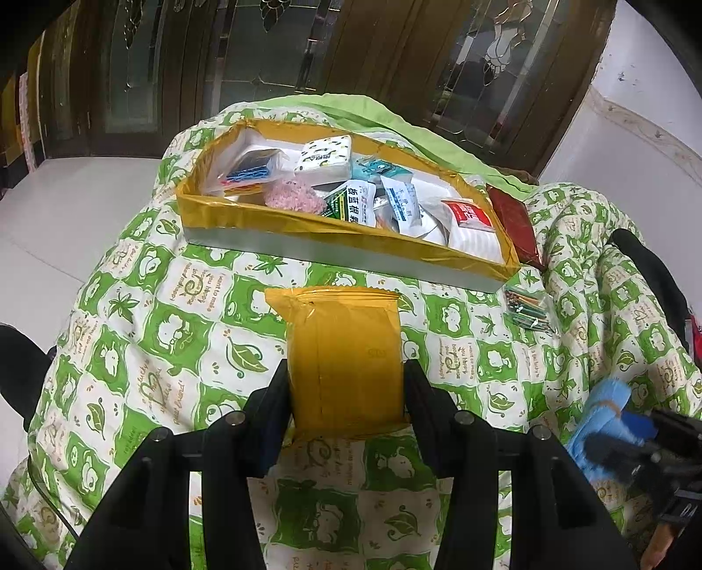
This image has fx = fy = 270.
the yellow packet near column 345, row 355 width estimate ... 4.7 cm
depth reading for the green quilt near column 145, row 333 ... 13.0 cm
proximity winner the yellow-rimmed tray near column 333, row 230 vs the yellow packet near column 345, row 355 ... the yellow packet
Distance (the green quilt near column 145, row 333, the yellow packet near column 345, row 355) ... 12.6 cm
